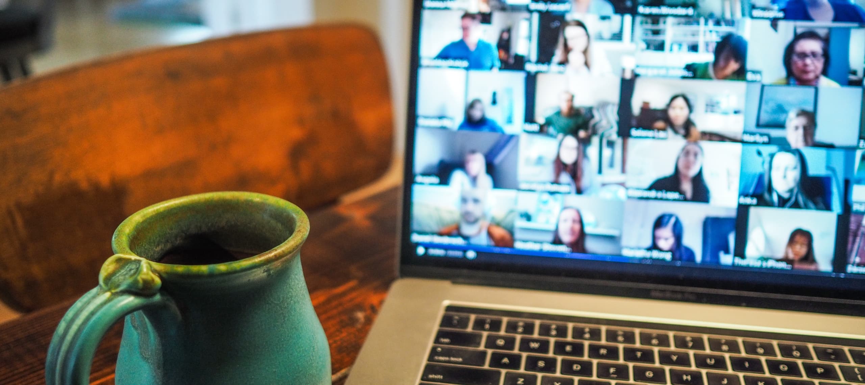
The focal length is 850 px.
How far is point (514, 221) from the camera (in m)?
0.519
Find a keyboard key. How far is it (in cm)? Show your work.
Pixel: (458, 356)
Edge pixels: (430, 354), (485, 358)
Apparent size = sqrt((485 - 430)^2 + (358 - 354)^2) = 55 px
Physical size: about 3.0 cm
Depth = focal length * physical size / apparent size = 850 * 3.0 / 55 = 46.4 cm
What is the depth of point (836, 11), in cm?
47.9
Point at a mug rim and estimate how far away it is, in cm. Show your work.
Pixel: (217, 267)
Edge pixels: (112, 238), (309, 231)
Apparent size = sqrt((309 - 112)^2 + (238 - 231)^2) = 197 px
Physical size: about 8.4 cm
Depth = focal length * physical size / apparent size = 850 * 8.4 / 197 = 36.2 cm
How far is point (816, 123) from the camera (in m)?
0.485
